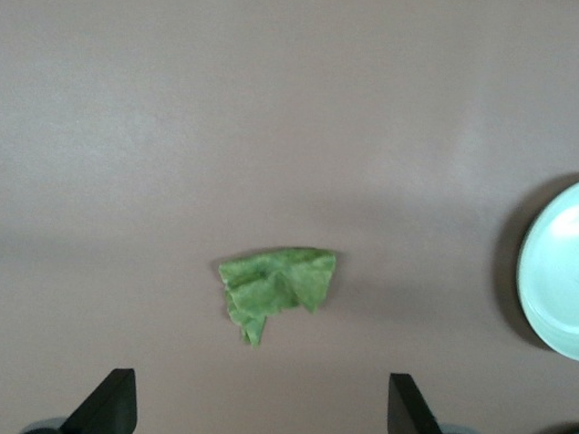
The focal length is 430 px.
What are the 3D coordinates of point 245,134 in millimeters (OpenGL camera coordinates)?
(-42, 78, -411)

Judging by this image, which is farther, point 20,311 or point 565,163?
point 565,163

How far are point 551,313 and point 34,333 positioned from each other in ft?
1.723

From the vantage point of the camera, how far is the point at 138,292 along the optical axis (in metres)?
0.415

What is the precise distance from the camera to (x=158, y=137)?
40.4 cm

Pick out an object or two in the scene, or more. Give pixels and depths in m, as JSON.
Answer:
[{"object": "lettuce", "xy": [277, 289], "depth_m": 0.415}]

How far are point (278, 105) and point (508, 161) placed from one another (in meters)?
0.241

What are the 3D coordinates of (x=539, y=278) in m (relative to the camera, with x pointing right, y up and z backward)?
(0.261, -0.064, -0.443)

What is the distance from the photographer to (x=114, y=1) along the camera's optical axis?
390 mm

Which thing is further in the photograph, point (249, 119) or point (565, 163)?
point (565, 163)

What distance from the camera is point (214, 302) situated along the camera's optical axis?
0.423m

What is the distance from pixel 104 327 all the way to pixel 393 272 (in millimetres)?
293

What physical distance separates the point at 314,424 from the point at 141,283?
232mm

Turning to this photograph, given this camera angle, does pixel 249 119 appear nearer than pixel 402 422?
No

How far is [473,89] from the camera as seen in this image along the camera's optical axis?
0.428 metres

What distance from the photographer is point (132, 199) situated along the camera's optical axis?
0.407 meters

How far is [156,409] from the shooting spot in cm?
42.7

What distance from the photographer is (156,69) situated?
39.8 cm
